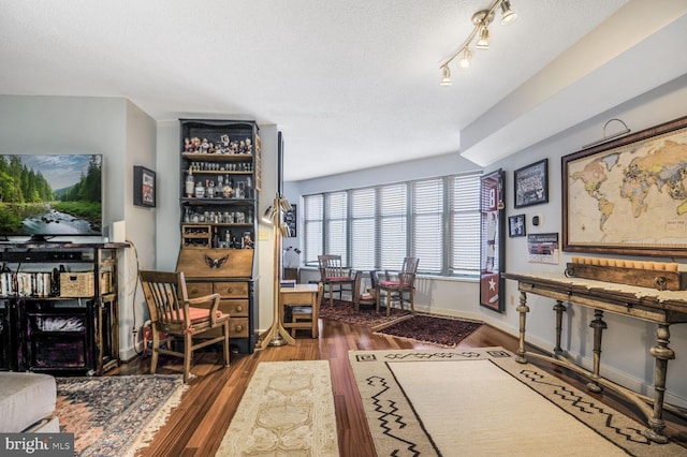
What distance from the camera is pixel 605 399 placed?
2420 millimetres

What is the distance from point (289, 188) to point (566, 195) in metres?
5.57

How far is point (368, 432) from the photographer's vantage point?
199 centimetres

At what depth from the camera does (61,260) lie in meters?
2.80

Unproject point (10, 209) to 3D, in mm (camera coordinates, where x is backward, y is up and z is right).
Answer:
(-3039, 176, -3116)

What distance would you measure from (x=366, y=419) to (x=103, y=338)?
2498 millimetres

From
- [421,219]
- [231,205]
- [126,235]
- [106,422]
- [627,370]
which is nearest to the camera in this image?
[106,422]

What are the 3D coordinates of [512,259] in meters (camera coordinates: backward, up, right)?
(-4.21, -0.40, 2.19)

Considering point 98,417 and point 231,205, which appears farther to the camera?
point 231,205

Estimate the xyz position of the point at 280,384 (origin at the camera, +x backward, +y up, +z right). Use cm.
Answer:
(-265, -127, -51)

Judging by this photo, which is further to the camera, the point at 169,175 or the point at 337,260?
the point at 337,260

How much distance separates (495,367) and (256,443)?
2.23m

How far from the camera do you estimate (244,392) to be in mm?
2545

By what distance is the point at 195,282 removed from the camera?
3336 mm

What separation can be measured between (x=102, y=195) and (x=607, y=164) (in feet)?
15.0

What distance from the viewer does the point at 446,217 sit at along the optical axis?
554cm

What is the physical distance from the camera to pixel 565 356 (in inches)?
124

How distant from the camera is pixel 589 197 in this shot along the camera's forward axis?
2.95 metres

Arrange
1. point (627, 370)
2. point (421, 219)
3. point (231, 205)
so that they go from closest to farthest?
point (627, 370) < point (231, 205) < point (421, 219)

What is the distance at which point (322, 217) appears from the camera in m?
7.30

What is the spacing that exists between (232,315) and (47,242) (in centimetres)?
172

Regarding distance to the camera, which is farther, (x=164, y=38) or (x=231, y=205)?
(x=231, y=205)

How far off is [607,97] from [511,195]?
186 cm
